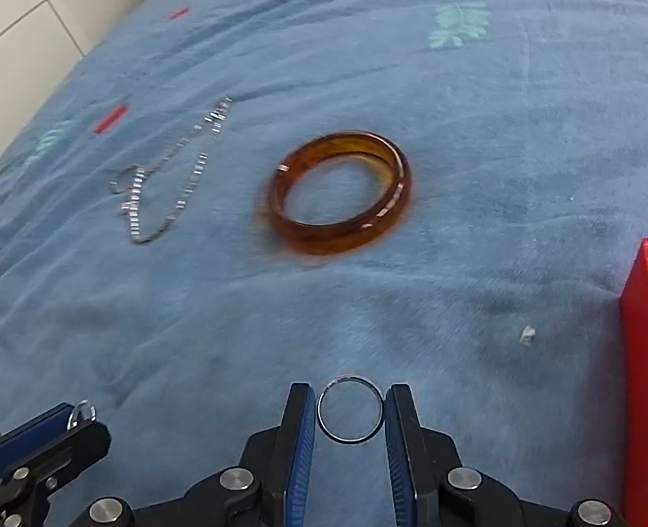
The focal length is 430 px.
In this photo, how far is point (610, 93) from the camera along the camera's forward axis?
0.20 meters

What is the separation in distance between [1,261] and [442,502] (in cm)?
42.4

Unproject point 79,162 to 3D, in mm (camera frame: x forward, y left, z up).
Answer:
(365, 240, 101)

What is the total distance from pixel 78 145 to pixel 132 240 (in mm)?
234

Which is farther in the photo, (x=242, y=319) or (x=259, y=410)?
(x=242, y=319)

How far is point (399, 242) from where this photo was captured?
0.19m

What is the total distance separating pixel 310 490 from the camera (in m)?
0.14

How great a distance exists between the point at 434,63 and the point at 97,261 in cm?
26.5

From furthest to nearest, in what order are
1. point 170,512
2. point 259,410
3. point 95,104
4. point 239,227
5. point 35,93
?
point 35,93
point 95,104
point 239,227
point 259,410
point 170,512

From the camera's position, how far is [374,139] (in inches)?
8.62

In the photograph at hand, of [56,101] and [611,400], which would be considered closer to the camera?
[611,400]

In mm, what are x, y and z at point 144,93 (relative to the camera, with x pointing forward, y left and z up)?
(414, 197, 186)

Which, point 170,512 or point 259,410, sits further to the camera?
point 259,410

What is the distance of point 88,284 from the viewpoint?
250 millimetres

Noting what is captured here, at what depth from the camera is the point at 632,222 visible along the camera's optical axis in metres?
0.15

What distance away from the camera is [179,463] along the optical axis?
161 mm

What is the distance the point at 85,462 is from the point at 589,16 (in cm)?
45.2

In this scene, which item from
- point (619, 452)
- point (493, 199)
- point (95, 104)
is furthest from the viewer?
point (95, 104)

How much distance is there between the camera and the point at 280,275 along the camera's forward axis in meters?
0.20

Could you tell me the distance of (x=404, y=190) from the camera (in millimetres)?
198

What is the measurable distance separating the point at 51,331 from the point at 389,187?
0.755 ft

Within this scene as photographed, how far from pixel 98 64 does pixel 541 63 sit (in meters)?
0.75

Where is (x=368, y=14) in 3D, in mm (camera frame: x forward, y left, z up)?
(355, -38, 235)
